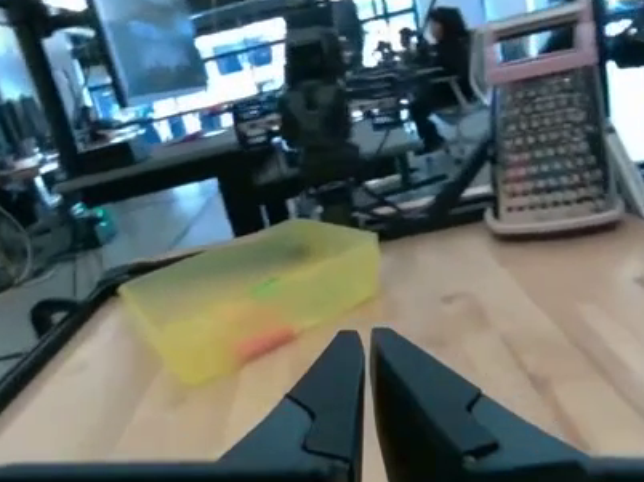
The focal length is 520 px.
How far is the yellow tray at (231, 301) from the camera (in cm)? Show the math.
True span ~ 25.1 cm
Edge pixels: (148, 339), (378, 249)
Apparent span = sqrt((378 - 148)**2 + (339 - 249)**2) = 247 px
Depth = focal length * true span / apparent span = 520 * 25.1 / 247 = 52.8 cm
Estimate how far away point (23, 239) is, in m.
4.251
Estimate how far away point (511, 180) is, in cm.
63.8
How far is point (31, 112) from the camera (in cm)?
463.3
